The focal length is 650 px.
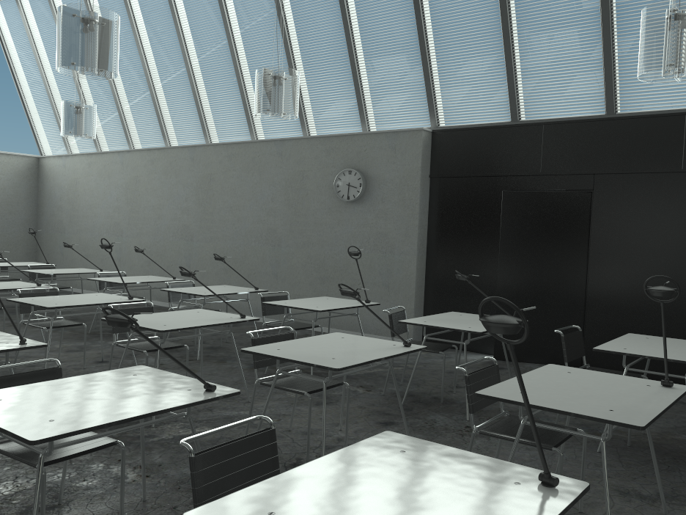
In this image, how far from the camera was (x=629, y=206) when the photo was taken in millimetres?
6301

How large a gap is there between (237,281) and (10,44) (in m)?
7.07

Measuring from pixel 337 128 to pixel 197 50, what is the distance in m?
2.63

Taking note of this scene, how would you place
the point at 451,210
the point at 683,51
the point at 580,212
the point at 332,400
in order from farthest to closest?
the point at 451,210
the point at 580,212
the point at 332,400
the point at 683,51

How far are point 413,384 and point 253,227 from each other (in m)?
4.18

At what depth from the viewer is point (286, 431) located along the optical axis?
4.33 metres

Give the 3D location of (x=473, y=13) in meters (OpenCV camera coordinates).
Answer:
(1.39, -2.60, 6.90)

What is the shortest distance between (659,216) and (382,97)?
3.45 meters

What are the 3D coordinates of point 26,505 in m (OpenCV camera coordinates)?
(-1.50, 1.17, 3.10)

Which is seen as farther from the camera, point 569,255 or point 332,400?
point 569,255

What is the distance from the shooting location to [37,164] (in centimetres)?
1268

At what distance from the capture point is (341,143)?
8.18 meters

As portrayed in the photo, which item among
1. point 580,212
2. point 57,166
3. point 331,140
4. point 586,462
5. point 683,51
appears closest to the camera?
point 683,51

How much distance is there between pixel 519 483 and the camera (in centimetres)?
186

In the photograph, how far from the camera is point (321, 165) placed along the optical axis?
330 inches

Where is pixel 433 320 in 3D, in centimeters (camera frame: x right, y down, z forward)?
(71, 50, 509)

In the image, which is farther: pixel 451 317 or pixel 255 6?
pixel 255 6

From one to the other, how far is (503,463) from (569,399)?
931 millimetres

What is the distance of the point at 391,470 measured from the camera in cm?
192

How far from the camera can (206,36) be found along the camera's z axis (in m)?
9.27

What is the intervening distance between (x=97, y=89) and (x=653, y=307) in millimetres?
9371

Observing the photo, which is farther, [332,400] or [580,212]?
[580,212]

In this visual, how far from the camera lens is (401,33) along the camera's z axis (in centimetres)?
744
